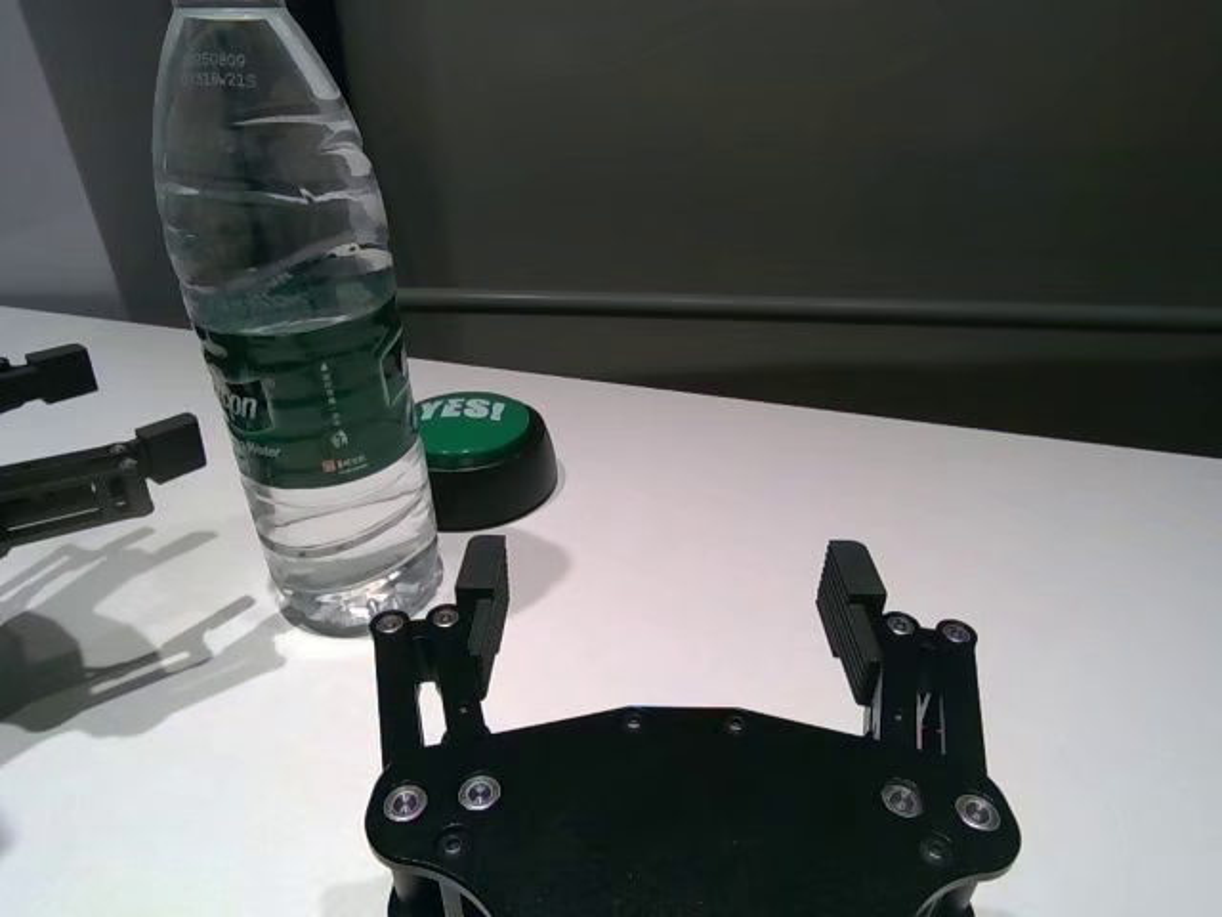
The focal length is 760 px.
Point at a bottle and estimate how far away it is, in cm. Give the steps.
Pixel: (270, 199)
Endpoints: (199, 337), (394, 276)
Size in pixels = sqrt((394 - 199)^2 + (337 - 276)^2) = 204 px
True size: about 5.7 cm
Distance from the camera = focal length * true size / size in pixels = 760 * 5.7 / 204 = 21.2 cm
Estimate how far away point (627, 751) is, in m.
0.104
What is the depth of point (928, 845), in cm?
9.4
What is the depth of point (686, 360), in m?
0.929
